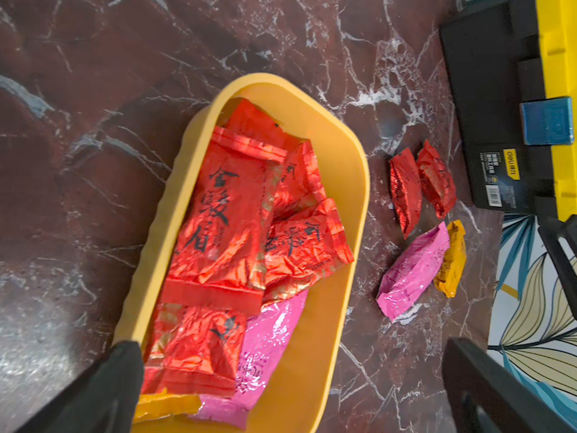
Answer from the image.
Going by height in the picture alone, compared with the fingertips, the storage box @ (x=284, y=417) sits lower.
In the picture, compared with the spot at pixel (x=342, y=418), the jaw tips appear higher.
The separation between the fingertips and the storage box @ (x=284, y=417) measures 201 mm.
